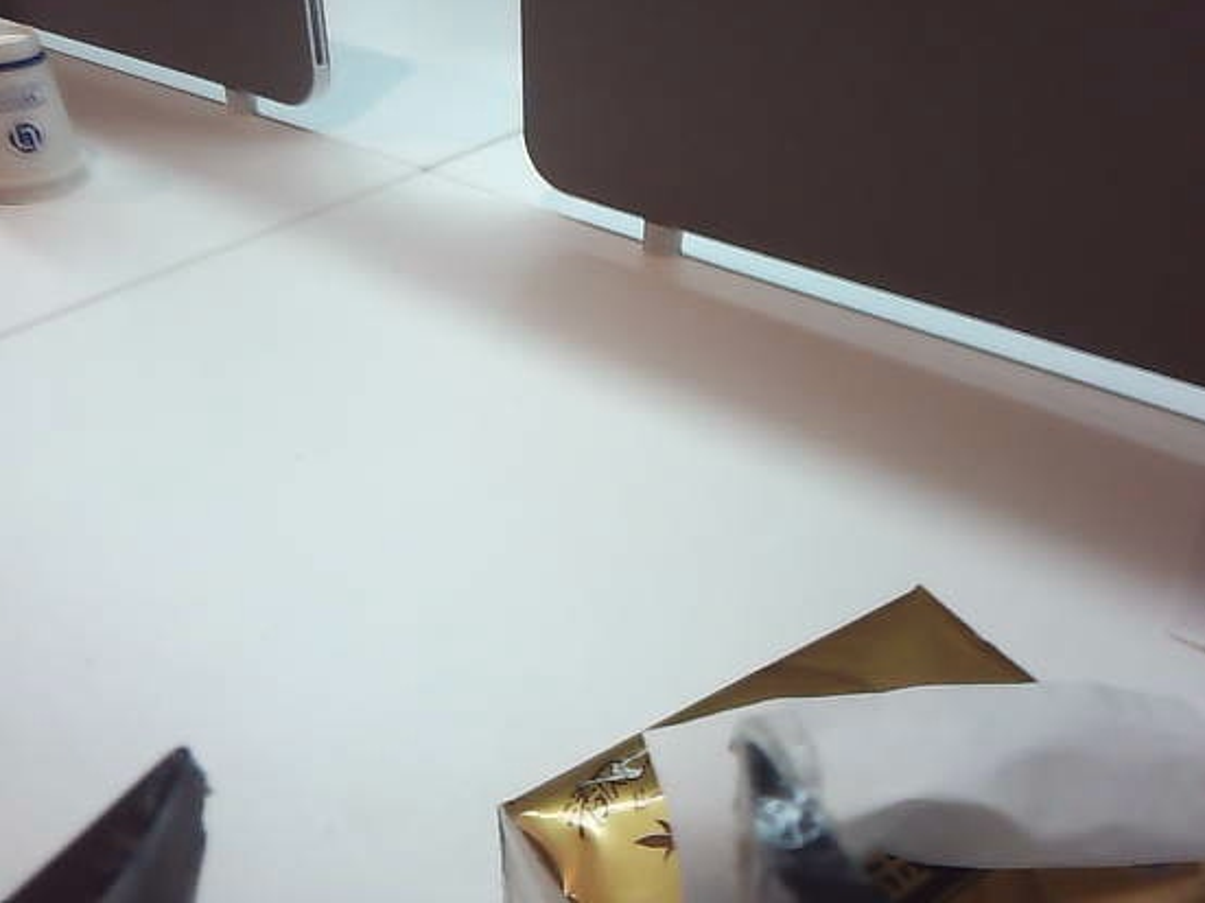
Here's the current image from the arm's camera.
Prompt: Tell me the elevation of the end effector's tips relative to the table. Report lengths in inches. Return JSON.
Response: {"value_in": 6.8}

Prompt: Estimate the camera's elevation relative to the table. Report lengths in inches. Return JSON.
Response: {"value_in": 10.1}

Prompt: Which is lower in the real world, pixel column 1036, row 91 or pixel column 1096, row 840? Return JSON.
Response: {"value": "pixel column 1096, row 840"}

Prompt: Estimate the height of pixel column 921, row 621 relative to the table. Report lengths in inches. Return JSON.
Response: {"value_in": 2.3}

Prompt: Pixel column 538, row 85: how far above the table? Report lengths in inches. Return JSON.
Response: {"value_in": 3.3}

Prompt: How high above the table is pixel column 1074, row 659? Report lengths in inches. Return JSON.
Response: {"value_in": 0.0}

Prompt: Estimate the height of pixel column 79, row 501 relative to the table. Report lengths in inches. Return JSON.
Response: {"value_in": 0.0}

